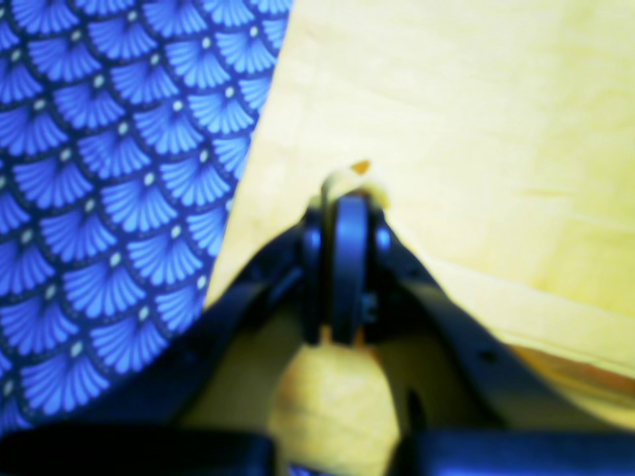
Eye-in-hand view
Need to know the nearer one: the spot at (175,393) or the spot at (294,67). the spot at (175,393)
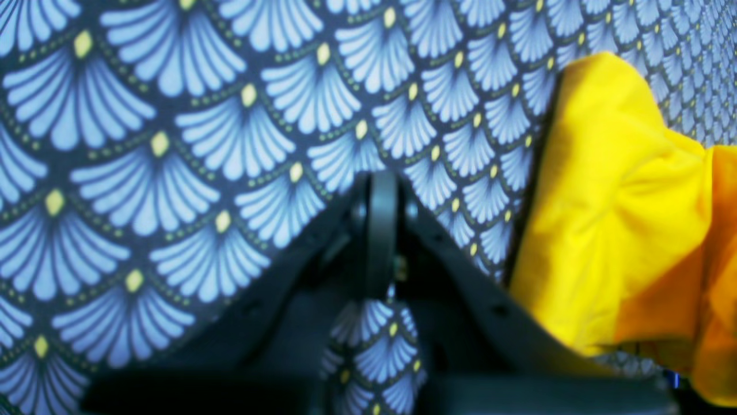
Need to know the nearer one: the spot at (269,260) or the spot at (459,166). the spot at (269,260)
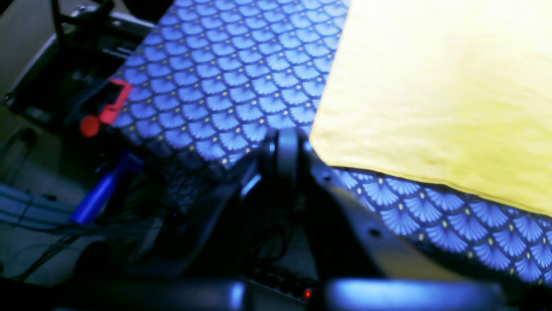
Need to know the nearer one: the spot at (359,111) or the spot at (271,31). the spot at (359,111)
